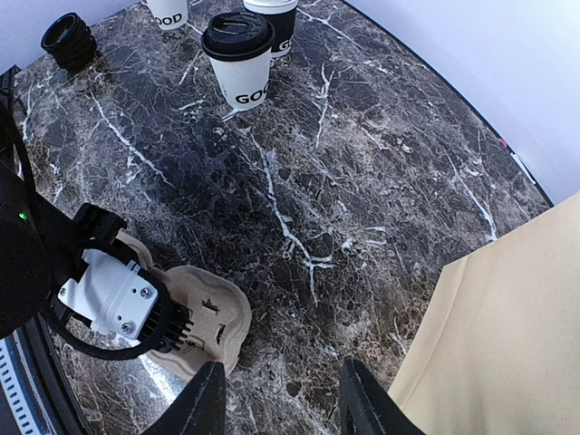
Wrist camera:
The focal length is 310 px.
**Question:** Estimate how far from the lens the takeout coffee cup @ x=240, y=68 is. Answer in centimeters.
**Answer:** Depth: 33.3 cm.

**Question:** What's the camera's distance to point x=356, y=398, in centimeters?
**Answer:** Approximately 7.5 cm.

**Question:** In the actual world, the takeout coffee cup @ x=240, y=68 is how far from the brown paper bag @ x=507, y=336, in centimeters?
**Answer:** That's roughly 36.5 cm.

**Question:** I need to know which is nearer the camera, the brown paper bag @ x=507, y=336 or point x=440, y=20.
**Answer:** The brown paper bag @ x=507, y=336.

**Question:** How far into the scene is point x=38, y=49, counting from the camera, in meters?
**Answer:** Looks like 0.513 m.

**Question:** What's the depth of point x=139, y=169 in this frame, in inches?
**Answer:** It's roughly 15.1 in from the lens.

